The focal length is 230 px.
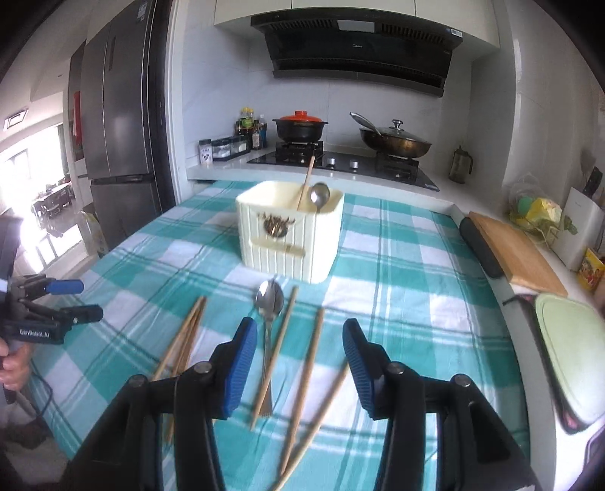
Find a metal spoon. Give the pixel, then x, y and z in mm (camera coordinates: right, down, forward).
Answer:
(269, 298), at (-42, 55, 334)

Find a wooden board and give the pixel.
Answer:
(518, 253)

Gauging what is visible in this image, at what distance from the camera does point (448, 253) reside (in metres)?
0.48

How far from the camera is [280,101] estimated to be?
1.10m

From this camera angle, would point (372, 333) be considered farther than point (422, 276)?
No

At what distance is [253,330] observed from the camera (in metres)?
0.11

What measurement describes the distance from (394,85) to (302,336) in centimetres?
120.3

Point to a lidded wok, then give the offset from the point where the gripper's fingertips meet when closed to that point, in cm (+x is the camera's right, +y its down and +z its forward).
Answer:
[395, 142], offset (36.7, -48.9, 61.4)

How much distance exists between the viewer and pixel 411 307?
34.3cm

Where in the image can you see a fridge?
(117, 125)

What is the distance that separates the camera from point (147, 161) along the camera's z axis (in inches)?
32.23

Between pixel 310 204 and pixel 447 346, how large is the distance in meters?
0.34

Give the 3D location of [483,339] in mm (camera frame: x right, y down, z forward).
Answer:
(302, 129, 275)

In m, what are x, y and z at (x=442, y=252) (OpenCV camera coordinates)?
(0.346, -0.022, 0.480)

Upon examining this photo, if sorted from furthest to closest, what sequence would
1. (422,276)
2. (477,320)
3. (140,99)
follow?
(140,99), (422,276), (477,320)

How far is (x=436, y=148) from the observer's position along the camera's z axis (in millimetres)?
993

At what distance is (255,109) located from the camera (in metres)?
1.16

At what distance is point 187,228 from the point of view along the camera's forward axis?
1.766 feet

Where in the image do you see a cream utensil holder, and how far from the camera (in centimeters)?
(291,234), 34.6 centimeters

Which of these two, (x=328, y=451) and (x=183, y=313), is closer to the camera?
(x=328, y=451)

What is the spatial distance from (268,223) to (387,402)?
0.31 m

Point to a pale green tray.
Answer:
(567,348)

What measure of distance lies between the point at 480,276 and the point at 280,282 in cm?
44.1
